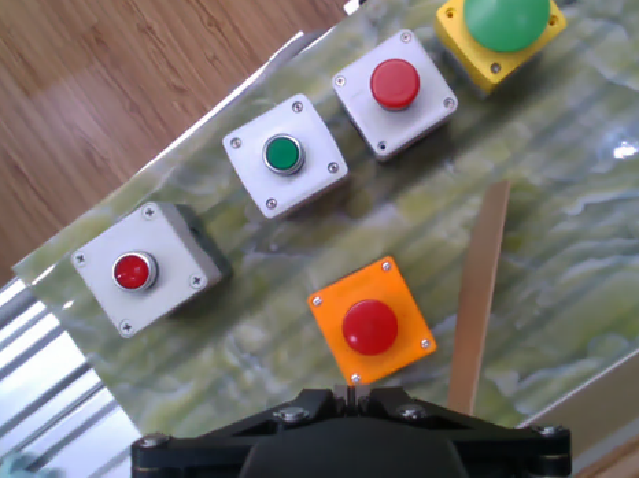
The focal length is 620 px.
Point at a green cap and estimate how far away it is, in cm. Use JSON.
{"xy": [506, 10], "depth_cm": 43.2}
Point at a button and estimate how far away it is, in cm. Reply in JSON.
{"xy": [369, 328], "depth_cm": 43.5}
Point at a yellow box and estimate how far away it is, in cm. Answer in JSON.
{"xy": [479, 59], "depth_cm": 45.5}
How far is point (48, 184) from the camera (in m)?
1.421
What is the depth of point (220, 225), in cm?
52.7
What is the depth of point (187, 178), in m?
0.529
